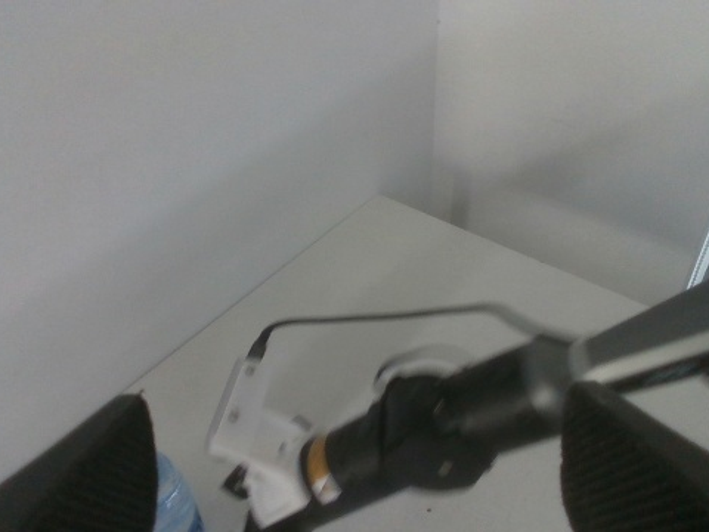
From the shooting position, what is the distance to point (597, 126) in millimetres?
865

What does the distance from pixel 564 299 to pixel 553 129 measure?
0.25m

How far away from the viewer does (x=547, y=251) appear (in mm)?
1045

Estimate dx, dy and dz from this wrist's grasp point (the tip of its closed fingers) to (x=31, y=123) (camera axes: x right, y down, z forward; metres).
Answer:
(-0.256, -0.142, 0.408)

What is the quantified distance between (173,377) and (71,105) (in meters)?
0.33

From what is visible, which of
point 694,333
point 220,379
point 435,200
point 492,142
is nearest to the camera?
point 694,333

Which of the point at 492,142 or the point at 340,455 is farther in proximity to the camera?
the point at 492,142

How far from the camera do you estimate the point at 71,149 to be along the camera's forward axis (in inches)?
22.23

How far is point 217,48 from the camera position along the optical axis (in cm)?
64.4

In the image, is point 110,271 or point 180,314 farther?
point 180,314

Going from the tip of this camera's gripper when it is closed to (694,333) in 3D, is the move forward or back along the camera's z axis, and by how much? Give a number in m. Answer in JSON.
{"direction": "forward", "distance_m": 0.208}

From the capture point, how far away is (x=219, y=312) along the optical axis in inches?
31.93

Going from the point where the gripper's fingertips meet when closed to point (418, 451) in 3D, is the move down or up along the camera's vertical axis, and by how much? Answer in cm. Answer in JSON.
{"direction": "down", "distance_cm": 8.0}

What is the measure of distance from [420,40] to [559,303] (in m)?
0.40

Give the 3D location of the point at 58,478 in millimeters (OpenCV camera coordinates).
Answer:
(-38, 27, 85)

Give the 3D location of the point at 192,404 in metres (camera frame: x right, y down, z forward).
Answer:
(-0.176, 0.150, 0.725)

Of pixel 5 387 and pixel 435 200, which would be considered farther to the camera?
pixel 435 200

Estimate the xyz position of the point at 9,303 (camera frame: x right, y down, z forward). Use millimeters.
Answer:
(-300, 33, 579)

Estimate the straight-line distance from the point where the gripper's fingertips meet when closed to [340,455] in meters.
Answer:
0.33

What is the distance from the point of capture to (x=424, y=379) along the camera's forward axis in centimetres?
42.5

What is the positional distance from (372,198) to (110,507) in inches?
35.31

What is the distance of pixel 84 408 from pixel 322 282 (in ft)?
1.03

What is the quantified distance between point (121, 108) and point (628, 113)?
59.1 cm

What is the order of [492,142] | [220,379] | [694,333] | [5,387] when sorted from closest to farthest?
1. [694,333]
2. [5,387]
3. [220,379]
4. [492,142]

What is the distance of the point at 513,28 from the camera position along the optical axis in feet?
2.84

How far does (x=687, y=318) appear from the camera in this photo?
33.5cm

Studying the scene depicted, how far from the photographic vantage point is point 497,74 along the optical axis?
3.021 ft
